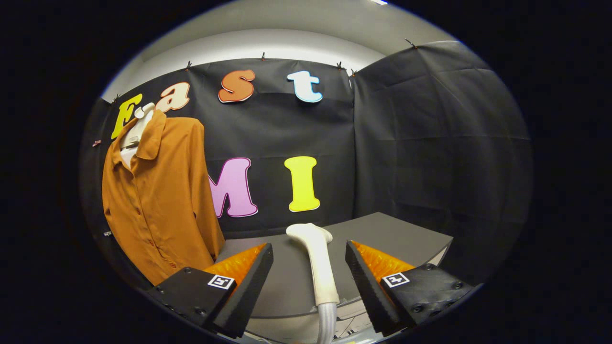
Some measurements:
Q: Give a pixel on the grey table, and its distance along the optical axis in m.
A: (406,239), 0.297 meters
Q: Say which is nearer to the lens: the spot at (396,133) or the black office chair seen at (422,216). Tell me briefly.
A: I don't see any black office chair in this image.
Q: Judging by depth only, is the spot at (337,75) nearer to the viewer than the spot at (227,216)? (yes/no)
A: No.
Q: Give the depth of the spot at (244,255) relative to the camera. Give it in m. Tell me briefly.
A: 0.115 meters or so.
